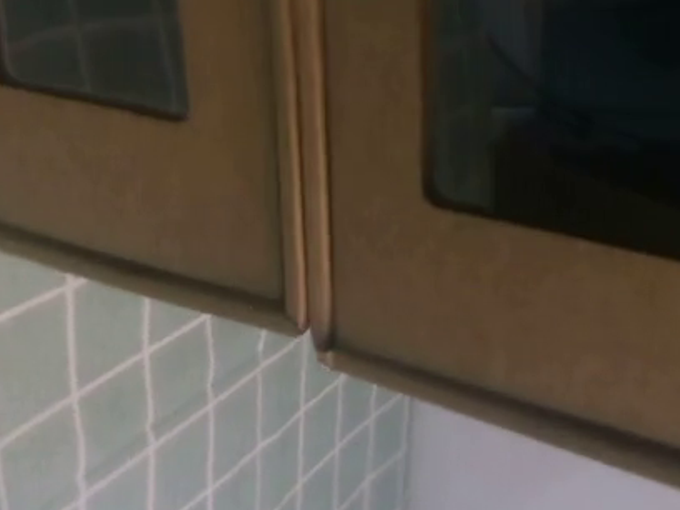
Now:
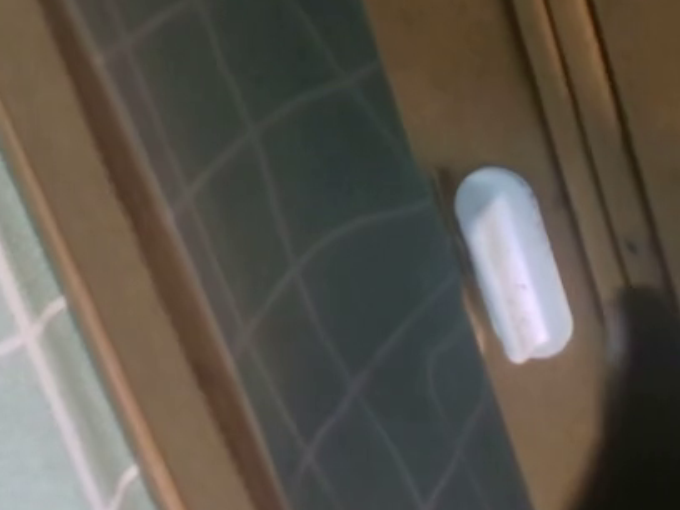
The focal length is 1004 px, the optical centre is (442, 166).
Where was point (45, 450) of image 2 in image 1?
out of view
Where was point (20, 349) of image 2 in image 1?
out of view
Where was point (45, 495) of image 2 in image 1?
out of view
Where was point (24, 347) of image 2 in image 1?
out of view
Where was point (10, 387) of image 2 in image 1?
out of view
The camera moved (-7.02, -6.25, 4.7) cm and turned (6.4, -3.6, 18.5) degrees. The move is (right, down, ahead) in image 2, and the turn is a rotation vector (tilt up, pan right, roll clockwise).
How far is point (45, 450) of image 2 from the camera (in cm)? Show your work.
Match in image 1: out of view, so can't triangulate
Depth ≈ 24.4 cm
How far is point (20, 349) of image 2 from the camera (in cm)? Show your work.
Match in image 1: out of view, so can't triangulate
Depth ≈ 24.2 cm
